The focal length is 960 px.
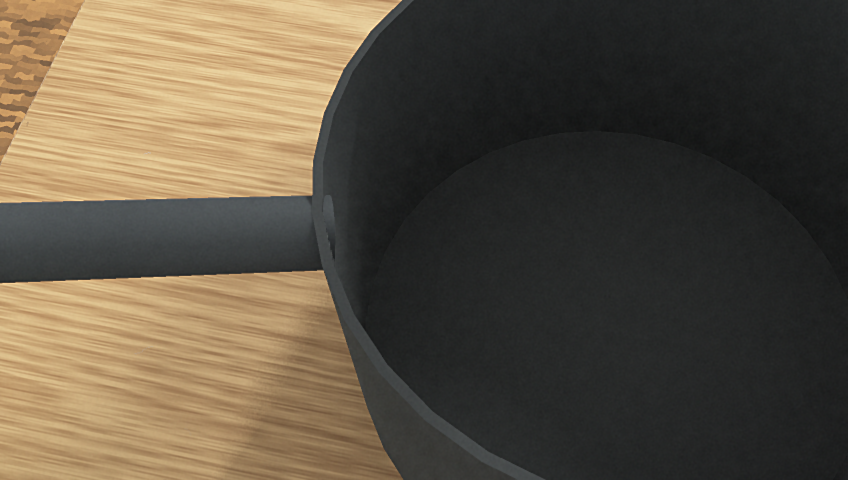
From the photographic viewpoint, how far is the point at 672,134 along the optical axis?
406 millimetres

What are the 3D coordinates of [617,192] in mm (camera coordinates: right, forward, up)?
(81, 399, 20)

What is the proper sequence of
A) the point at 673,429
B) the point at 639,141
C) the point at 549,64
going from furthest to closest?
the point at 639,141 → the point at 549,64 → the point at 673,429

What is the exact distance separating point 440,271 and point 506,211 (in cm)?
3.9

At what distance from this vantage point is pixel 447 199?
40.0 cm

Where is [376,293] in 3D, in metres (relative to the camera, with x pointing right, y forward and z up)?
(-0.019, 0.379, -0.021)

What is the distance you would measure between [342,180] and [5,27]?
126.2 centimetres

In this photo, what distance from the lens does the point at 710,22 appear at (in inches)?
13.74

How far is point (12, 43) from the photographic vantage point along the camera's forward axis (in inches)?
54.07

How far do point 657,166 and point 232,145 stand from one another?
0.605 ft

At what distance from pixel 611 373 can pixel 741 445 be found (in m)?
0.052

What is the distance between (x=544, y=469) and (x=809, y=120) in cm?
16.1

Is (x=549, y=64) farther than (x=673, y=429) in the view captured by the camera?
Yes

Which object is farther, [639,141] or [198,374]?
[639,141]

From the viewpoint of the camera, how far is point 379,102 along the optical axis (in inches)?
12.68

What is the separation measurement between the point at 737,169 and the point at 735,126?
2.4cm

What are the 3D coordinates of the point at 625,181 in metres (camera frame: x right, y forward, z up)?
(0.084, 0.402, 0.025)

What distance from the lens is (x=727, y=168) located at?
0.403 m

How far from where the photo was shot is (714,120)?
0.388 metres

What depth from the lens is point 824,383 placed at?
355 millimetres

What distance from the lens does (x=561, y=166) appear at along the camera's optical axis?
0.407 m

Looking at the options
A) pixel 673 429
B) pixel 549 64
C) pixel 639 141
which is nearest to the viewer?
pixel 673 429
